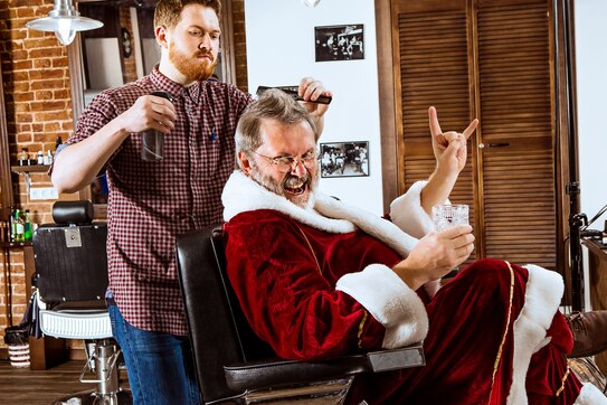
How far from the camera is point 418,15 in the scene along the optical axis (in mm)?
4662

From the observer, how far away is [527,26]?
4.54 metres

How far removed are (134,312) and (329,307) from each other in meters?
0.63

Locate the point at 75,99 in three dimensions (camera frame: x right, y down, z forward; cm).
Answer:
(-151, -68, 540)

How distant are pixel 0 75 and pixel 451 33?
9.99ft

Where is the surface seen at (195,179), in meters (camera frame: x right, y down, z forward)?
(-0.30, -0.06, 2.25)

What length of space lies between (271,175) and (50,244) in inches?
95.3

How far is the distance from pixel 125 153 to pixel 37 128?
367 centimetres

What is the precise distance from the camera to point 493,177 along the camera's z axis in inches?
181

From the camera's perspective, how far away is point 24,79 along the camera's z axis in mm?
5598

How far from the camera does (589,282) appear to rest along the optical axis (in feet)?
13.3

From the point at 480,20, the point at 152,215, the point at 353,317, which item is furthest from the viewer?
the point at 480,20

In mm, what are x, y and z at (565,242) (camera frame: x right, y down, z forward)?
(1367, 207, 4268)

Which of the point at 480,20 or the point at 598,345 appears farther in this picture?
the point at 480,20

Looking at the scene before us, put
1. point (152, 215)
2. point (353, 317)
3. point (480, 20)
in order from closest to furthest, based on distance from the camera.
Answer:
point (353, 317) → point (152, 215) → point (480, 20)

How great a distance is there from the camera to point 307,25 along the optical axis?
4.70m

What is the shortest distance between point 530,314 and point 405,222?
0.62 meters

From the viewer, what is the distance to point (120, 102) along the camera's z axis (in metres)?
2.25

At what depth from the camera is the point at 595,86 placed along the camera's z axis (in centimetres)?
440

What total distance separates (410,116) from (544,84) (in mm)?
760

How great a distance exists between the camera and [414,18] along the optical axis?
4.66m

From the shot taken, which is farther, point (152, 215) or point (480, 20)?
point (480, 20)

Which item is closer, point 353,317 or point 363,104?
point 353,317
